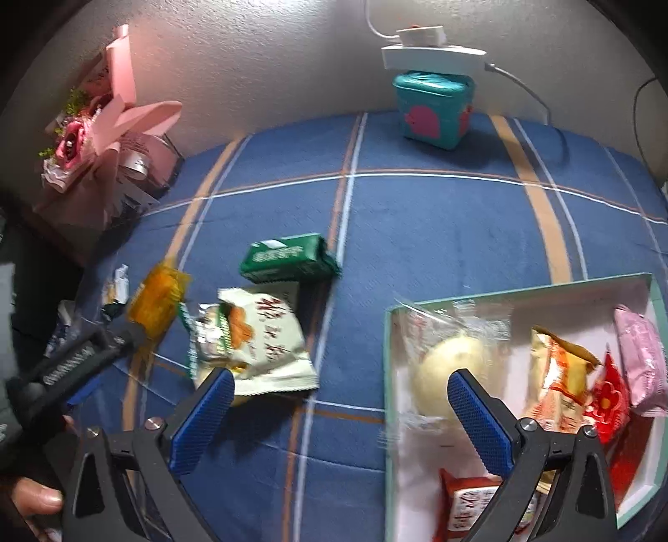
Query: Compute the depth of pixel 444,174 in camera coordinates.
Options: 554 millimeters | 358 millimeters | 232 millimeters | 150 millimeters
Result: 232 millimeters
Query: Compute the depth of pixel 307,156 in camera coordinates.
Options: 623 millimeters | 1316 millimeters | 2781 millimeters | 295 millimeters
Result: 295 millimeters
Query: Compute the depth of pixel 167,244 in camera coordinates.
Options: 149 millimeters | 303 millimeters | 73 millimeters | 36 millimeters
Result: 303 millimeters
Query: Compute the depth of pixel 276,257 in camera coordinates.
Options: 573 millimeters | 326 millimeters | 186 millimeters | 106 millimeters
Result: 186 millimeters
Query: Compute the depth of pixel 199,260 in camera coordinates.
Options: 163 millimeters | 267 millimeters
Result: 267 millimeters
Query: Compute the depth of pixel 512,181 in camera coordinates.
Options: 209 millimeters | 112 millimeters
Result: 209 millimeters
